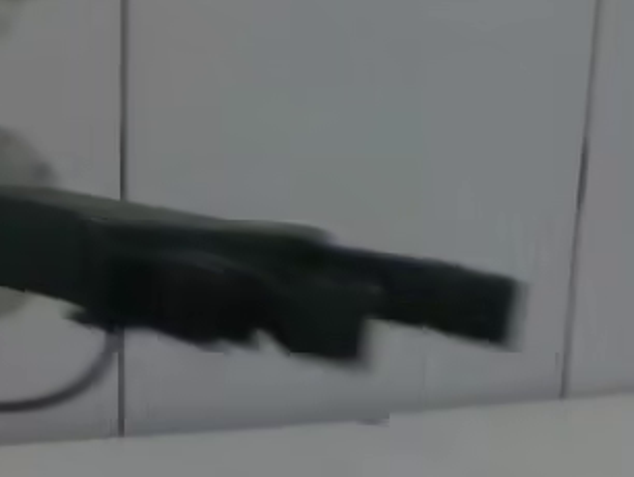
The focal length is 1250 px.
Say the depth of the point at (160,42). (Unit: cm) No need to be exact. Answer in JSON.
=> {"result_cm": 83}
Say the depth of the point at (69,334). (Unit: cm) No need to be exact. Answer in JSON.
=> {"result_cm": 85}
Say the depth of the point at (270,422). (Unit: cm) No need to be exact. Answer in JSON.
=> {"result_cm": 92}
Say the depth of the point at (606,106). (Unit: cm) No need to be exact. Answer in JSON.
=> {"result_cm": 98}
